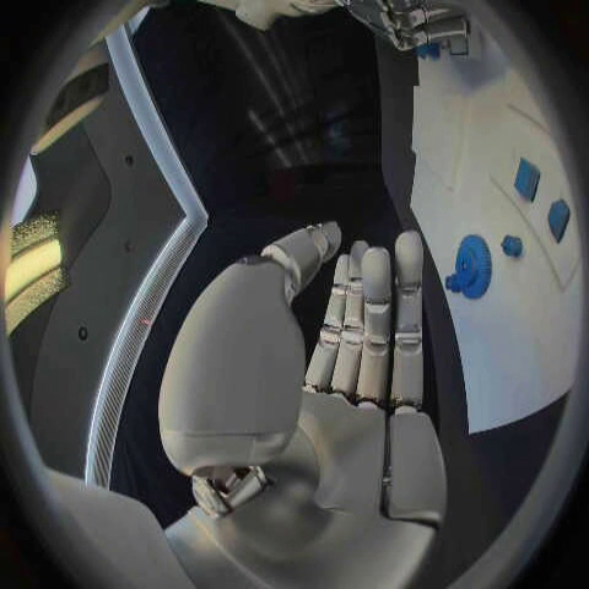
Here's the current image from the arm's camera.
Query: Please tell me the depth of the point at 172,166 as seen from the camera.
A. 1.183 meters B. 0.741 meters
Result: A.
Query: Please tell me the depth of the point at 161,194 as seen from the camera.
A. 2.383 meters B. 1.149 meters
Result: B.
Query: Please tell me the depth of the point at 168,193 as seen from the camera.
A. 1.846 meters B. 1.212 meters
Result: B.
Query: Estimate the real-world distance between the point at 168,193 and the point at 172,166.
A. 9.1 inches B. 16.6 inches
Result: A.
